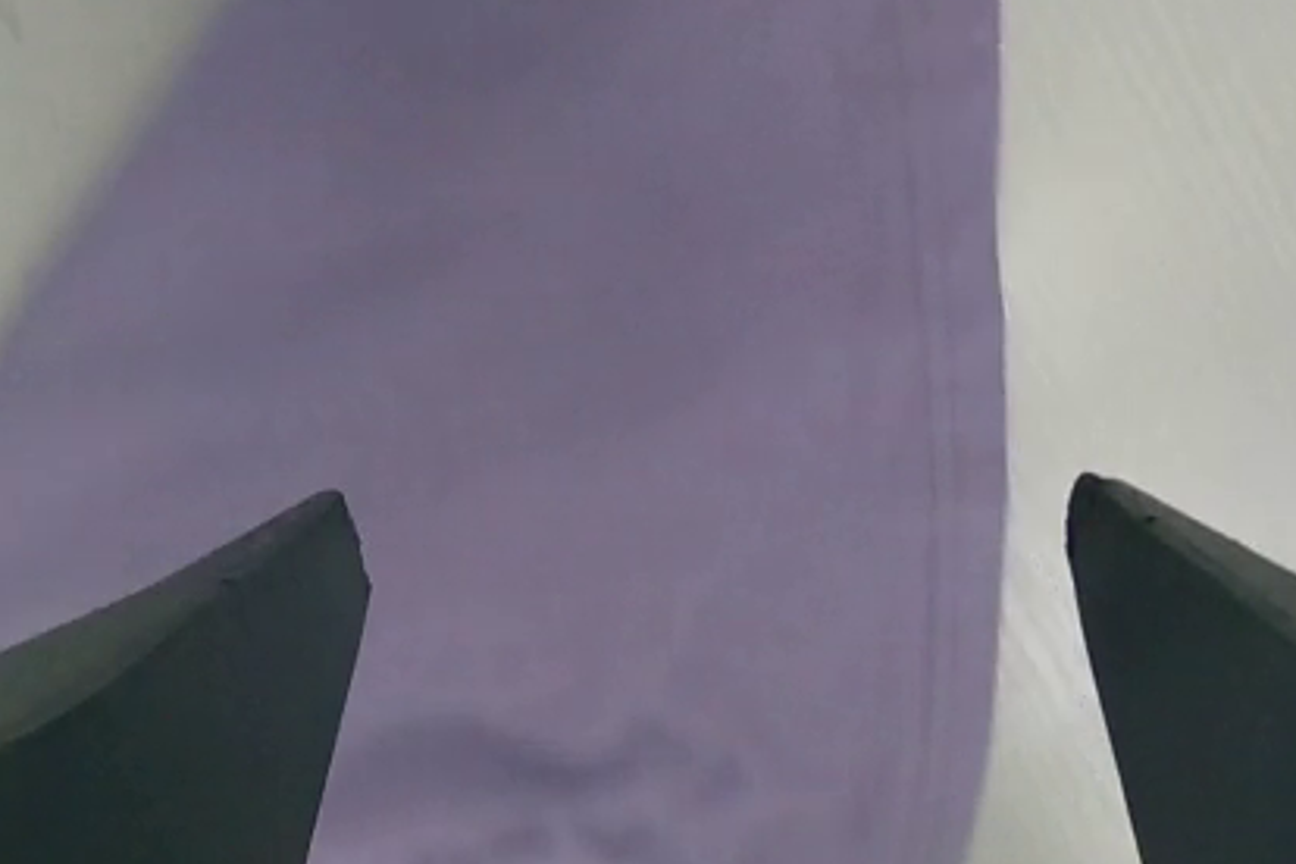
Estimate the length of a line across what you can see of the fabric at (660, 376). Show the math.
Physical size: about 23.1 cm
Edges: (189, 67), (995, 596)
Apparent size = sqrt((995 - 189)^2 + (596 - 67)^2) = 964 px
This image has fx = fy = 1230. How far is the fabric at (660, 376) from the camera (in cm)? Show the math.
Depth = focal length * physical size / apparent size = 1230 * 23.1 / 964 = 29.5 cm
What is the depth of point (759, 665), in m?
0.320
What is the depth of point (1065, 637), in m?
0.328
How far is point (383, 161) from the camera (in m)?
0.267
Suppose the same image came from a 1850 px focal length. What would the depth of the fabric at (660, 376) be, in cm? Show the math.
Depth = focal length * physical size / apparent size = 1850 * 23.1 / 964 = 44.3 cm
